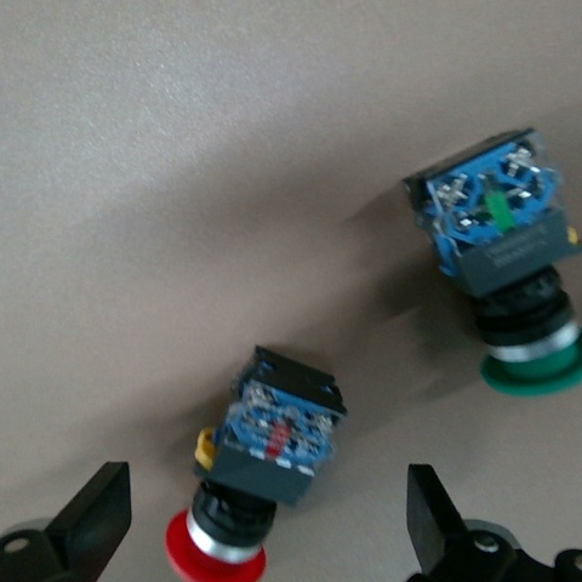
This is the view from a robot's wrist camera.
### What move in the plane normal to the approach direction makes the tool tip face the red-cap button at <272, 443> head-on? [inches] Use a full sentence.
Lining up the fingers on the red-cap button at <272, 443> means moving them 0.1 inches to the right and 0.7 inches up.

